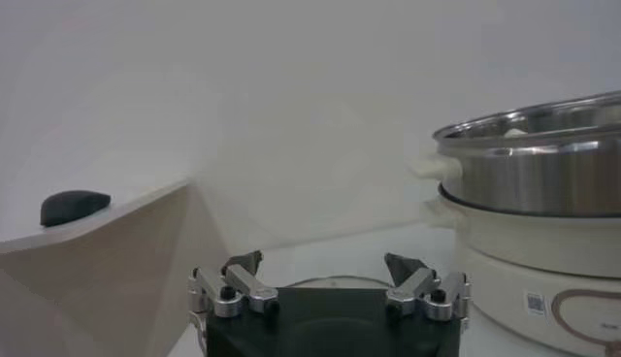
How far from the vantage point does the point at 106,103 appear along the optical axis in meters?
0.714

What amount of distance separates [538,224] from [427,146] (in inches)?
16.11

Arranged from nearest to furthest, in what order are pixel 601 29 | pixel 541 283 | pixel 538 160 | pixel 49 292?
pixel 538 160 < pixel 541 283 < pixel 601 29 < pixel 49 292

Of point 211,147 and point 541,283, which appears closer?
point 541,283

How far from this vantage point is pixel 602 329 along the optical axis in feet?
0.905

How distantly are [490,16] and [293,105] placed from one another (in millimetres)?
418

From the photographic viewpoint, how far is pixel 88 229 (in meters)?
0.446

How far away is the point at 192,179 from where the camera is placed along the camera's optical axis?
741mm

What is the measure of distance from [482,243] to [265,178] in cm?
48.3

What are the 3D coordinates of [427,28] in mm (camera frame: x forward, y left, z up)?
(622, -226, 296)

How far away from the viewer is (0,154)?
765 millimetres

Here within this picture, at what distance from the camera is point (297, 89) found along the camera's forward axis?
673mm

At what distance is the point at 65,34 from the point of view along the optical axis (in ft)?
2.245

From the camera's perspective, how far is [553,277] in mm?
292

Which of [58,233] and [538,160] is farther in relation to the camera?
[58,233]

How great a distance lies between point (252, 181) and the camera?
729mm

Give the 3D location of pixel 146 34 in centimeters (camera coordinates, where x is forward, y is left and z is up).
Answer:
(67.1, 35.2, 30.8)

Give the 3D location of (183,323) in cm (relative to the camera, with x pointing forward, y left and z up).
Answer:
(84.0, 34.0, -38.0)

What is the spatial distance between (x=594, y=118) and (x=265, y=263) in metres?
0.602

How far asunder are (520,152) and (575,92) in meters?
0.491

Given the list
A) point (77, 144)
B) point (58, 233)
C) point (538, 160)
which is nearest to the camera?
point (538, 160)

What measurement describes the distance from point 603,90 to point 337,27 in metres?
0.530

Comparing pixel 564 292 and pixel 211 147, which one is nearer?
pixel 564 292
